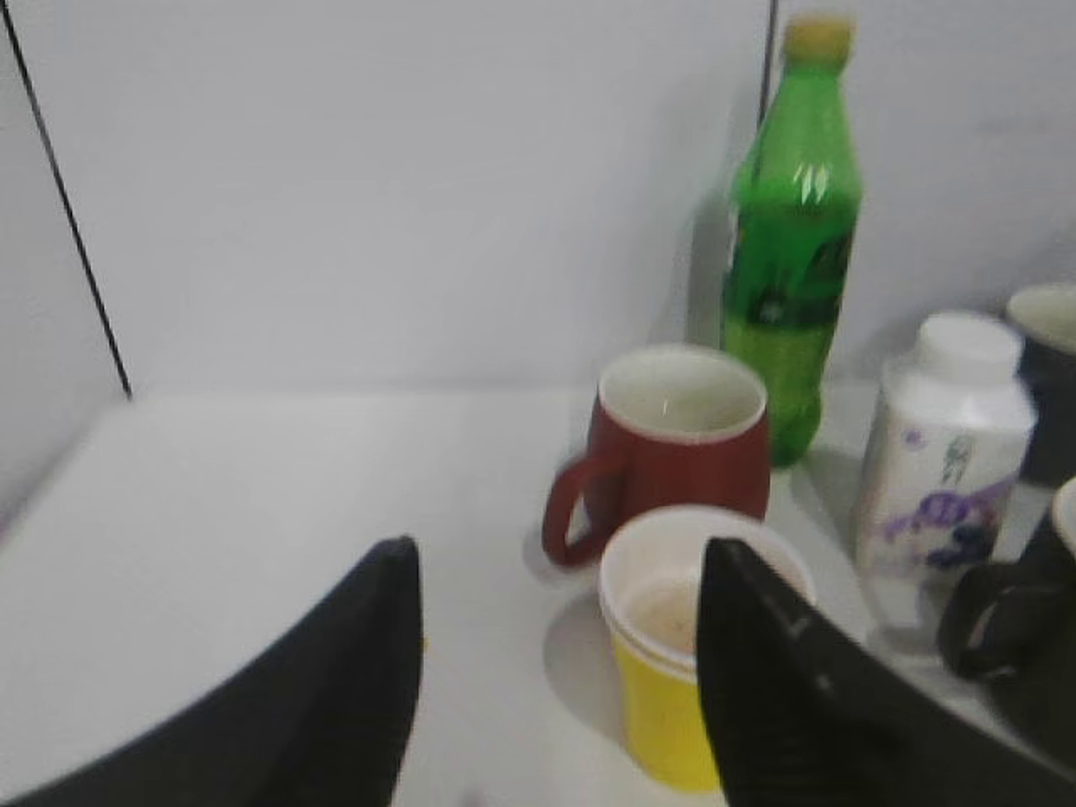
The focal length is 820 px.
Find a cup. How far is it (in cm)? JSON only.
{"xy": [678, 421], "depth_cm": 44.4}
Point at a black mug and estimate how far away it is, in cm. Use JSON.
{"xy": [1039, 311], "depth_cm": 48.0}
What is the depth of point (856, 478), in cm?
47.1
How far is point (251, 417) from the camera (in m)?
0.553
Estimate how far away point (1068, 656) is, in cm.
29.8
